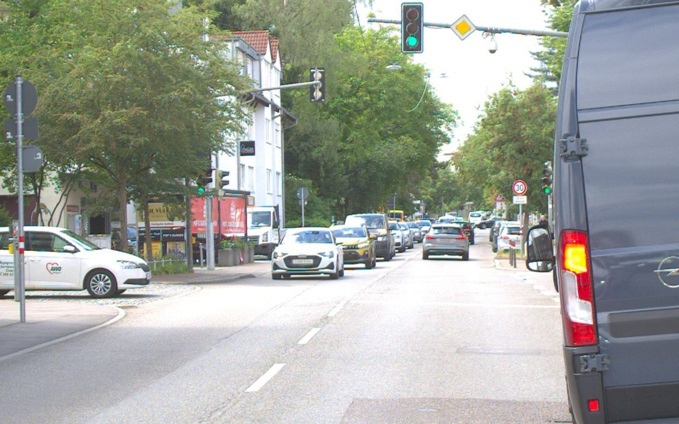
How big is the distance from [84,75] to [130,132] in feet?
6.21

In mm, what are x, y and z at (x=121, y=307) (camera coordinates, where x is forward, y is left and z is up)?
(30866, 3877, -1695)

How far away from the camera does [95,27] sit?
153ft

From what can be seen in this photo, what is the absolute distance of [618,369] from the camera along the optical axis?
29.0 ft

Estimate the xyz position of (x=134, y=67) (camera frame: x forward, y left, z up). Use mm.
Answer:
(43884, 5183, 3627)

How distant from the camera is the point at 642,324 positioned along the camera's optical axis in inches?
348

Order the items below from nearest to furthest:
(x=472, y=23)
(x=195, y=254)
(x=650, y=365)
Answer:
(x=650, y=365)
(x=472, y=23)
(x=195, y=254)

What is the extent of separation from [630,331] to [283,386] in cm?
808

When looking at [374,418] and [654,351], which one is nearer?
[654,351]

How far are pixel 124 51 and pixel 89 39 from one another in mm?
1075

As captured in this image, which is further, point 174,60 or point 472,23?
point 174,60

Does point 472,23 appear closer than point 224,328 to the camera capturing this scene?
No

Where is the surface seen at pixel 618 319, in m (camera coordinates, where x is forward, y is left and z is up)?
(8.85, -1.41, -0.54)

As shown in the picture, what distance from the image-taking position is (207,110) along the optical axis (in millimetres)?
43730

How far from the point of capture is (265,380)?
17244 mm

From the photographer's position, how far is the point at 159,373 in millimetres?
18546

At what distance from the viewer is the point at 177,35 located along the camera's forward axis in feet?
147

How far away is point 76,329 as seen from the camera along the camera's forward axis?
2552 centimetres

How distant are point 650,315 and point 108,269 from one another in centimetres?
2665

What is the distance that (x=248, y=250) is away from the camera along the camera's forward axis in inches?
2442

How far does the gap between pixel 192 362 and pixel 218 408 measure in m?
5.28

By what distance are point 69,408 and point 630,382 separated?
7.50 meters

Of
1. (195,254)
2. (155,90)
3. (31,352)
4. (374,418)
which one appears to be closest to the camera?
(374,418)
